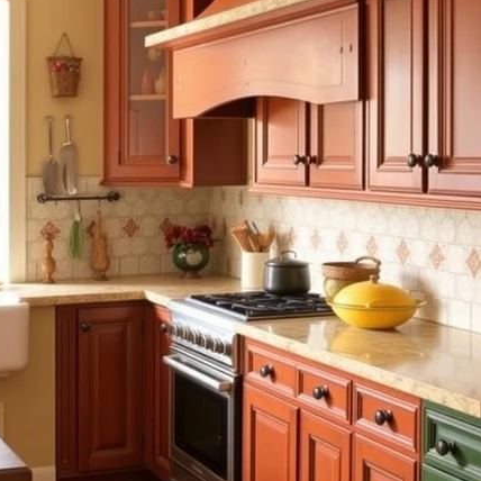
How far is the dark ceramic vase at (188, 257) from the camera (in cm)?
502.7
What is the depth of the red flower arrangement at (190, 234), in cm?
510.5
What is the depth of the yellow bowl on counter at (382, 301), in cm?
345.5
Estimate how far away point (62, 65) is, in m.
4.980
